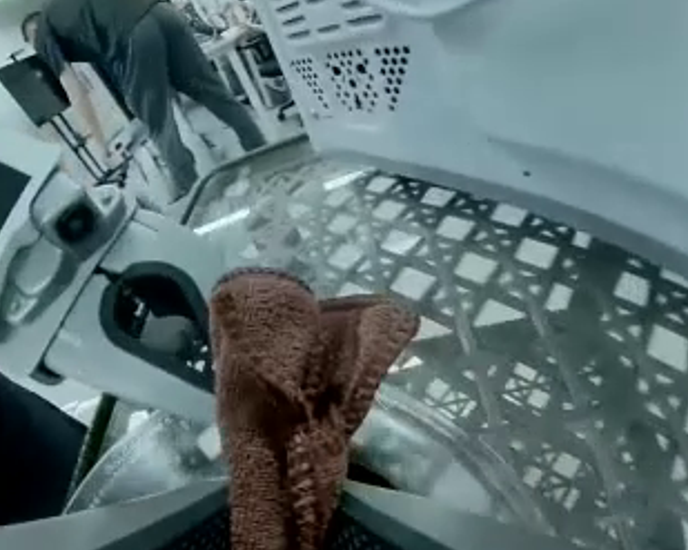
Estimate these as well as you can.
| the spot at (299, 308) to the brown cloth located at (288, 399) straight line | 2.4cm. |
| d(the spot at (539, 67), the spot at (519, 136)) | 3.4cm. |
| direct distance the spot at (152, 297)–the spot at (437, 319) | 16.4cm. |
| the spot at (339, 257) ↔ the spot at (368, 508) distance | 20.3cm. |
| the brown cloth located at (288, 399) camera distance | 7.0cm. |
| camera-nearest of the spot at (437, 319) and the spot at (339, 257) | The spot at (437, 319). |
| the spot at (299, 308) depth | 8.4cm. |
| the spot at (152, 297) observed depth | 16.7cm. |
